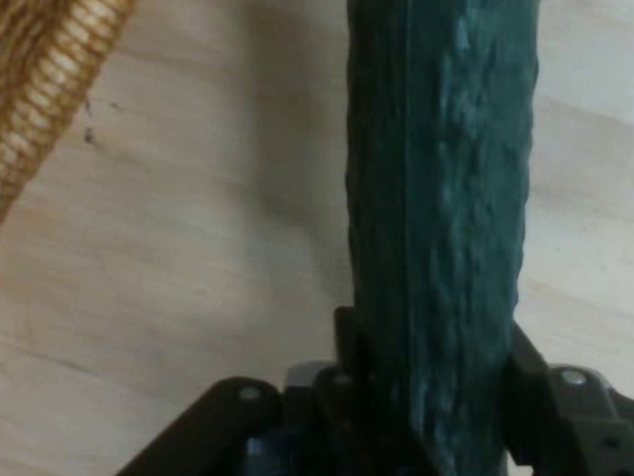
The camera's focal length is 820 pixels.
camera range to the spot at (558, 97) = 21.9 centimetres
depth to the cucumber at (441, 150) = 13.5 centimetres
the spot at (304, 467) observed depth = 13.6 centimetres
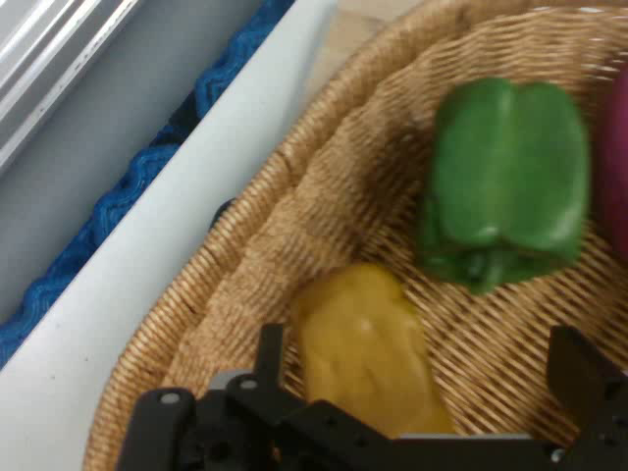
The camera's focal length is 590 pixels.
camera range to the basket weave at (293, 216) = 26.0 centimetres
depth to the spot at (251, 327) = 27.1 centimetres
the yellow pepper at (364, 344) observed depth = 22.8 centimetres
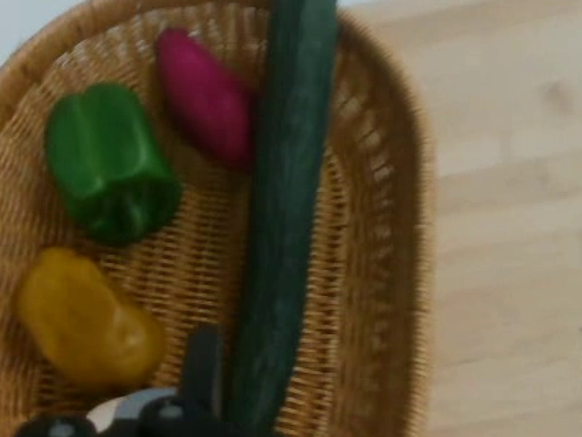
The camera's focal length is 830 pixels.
camera range to the cucumber at (281, 188) = 42.7 centimetres
depth to the spot at (280, 397) = 42.0 centimetres
the spot at (542, 185) observed depth = 49.2 centimetres
